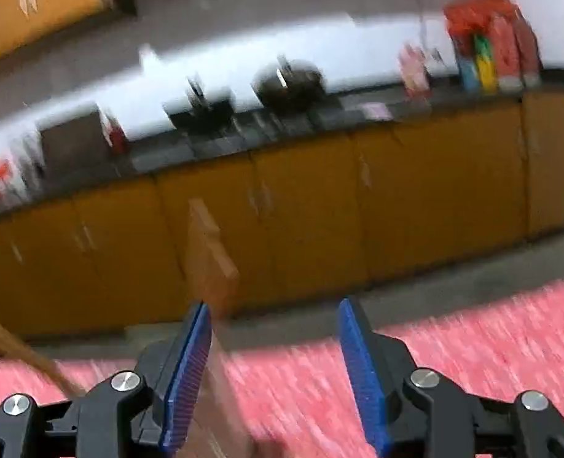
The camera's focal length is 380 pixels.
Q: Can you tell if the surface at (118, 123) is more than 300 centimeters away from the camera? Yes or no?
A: no
